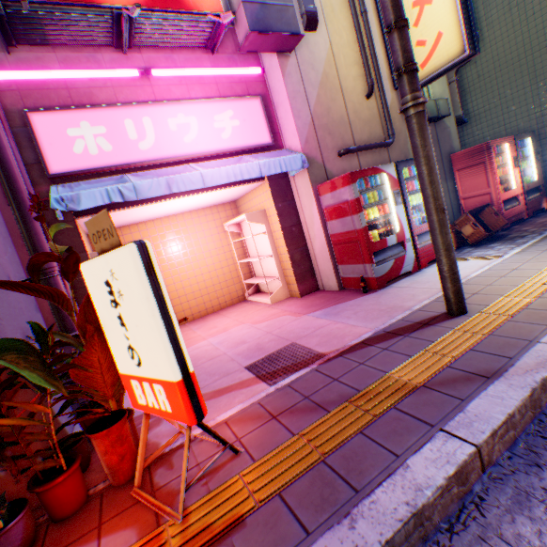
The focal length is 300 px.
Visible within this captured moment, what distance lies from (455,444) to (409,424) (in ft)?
0.99

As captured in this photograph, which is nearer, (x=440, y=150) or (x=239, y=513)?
(x=239, y=513)

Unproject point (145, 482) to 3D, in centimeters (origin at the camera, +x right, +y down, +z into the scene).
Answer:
(-96, 156, 226)

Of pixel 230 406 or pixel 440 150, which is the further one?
pixel 440 150

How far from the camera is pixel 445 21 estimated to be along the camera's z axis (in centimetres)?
545

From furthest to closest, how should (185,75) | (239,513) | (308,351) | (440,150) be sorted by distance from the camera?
1. (440,150)
2. (185,75)
3. (308,351)
4. (239,513)

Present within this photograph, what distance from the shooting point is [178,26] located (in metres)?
4.62

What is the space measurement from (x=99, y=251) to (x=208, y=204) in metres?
5.09

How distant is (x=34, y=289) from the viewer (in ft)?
6.93

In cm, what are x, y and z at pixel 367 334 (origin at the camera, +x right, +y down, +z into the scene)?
(114, 74, 368)

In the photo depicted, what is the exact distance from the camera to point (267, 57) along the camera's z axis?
18.5 ft

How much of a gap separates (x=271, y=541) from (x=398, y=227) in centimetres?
508

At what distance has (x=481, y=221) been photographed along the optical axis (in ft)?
23.3

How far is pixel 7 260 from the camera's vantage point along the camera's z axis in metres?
3.26

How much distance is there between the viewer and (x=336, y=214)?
5490mm

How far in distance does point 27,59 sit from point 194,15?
2.45 metres

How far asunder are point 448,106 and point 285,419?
28.7ft

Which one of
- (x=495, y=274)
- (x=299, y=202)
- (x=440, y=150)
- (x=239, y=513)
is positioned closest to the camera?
(x=239, y=513)

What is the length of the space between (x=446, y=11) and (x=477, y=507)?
7352 mm

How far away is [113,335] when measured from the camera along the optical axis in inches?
86.2

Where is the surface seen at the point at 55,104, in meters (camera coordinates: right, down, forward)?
(-3.16, -2.45, 4.32)

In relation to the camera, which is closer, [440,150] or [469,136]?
[440,150]

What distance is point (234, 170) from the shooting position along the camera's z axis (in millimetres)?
4904
